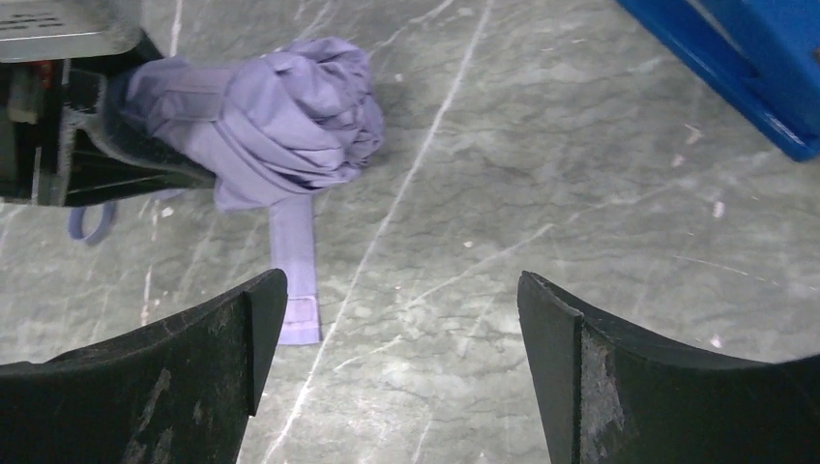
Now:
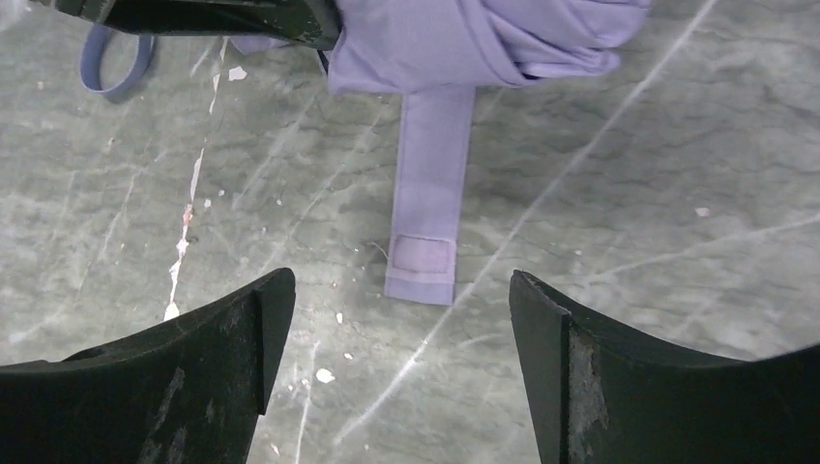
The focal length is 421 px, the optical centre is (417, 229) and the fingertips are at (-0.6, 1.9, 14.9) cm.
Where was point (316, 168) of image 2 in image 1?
[224, 264]
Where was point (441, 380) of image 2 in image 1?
[327, 399]
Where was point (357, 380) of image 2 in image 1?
[271, 411]
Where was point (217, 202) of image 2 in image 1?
[163, 300]
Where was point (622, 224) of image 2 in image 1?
[420, 263]
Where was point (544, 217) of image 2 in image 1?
[371, 268]
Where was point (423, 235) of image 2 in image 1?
[295, 296]
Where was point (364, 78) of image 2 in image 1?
[237, 202]
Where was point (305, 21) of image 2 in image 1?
[188, 178]
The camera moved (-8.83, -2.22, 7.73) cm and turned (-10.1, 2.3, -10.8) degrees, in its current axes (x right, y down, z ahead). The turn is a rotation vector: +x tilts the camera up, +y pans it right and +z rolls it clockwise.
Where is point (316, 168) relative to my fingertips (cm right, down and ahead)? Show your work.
Match in image 1: (224, 264)
Lens distortion: small
With the camera's turn undone = (224, 264) rotated by (10.1, -2.3, 10.8) degrees = (205, 150)
Disparity in x = 205 − 316 = -111 px
Pixels from centre = 205 − 417 = -212 px
Depth = (focal length × move right − pixels from centre × move ahead) ÷ disparity = (421 × (-8.83) − (-212) × 7.73) ÷ (-111) = (-3717.43 − (-1638.76)) ÷ (-111) = -2078.67 ÷ (-111) = 18.7 cm
Right of the camera = (x − centre x) × depth ÷ focal length = (316 − 417) × 18.7 ÷ 421 = -4.5 cm
Down from the camera = (y − centre y) × depth ÷ focal length = (168 − 229) × 18.7 ÷ 421 = -2.7 cm
From the fingertips = (right, down, depth) − fingertips = (-4.5, -2.7, 18.7) − (-0.6, 1.9, 14.9) = (-3.9, -4.6, 3.8) cm
Would the fingertips close on that exact spot? no
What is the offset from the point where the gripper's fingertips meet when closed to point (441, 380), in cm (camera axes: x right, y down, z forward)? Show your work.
Match in image 1: (327, 399)
Lens distortion: small
With the camera's turn undone = (327, 399) rotated by (10.1, -2.3, 10.8) degrees = (292, 299)
Disparity in x = 292 − 441 = -149 px
Pixels from centre = 292 − 417 = -125 px
Depth = (focal length × move right − pixels from centre × move ahead) ÷ disparity = (421 × (-8.83) − (-125) × 7.73) ÷ (-149) = (-3717.43 − (-966.25)) ÷ (-149) = -2751.18 ÷ (-149) = 18.5 cm
Right of the camera = (x − centre x) × depth ÷ focal length = (441 − 417) × 18.5 ÷ 421 = 1.1 cm
Down from the camera = (y − centre y) × depth ÷ focal length = (380 − 229) × 18.5 ÷ 421 = 6.6 cm
From the fingertips = (right, down, depth) − fingertips = (1.1, 6.6, 18.5) − (-0.6, 1.9, 14.9) = (1.7, 4.7, 3.6) cm
Would the fingertips close on that exact spot? no
